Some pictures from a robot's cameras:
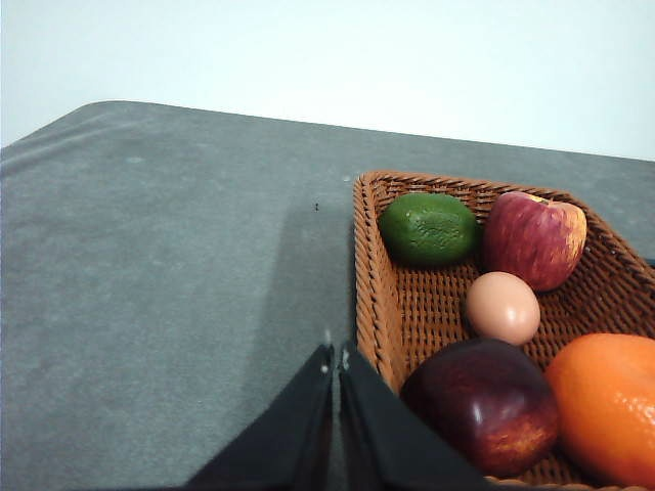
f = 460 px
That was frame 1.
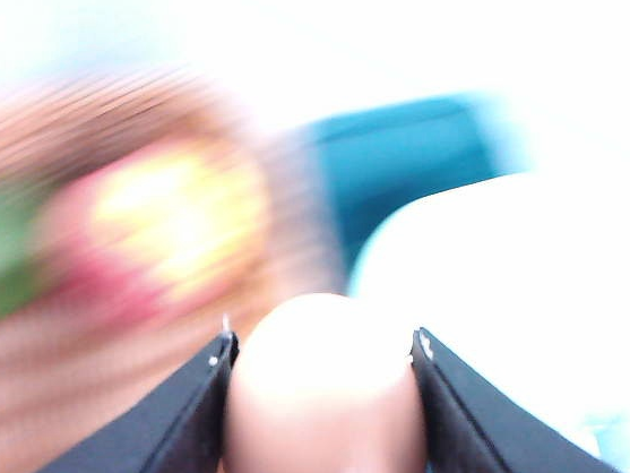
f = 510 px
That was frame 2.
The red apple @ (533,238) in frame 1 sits 0.329 m from the camera.
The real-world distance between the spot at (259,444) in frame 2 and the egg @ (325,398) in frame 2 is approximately 0.015 m.
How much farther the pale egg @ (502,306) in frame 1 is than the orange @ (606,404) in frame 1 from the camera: 0.081 m.
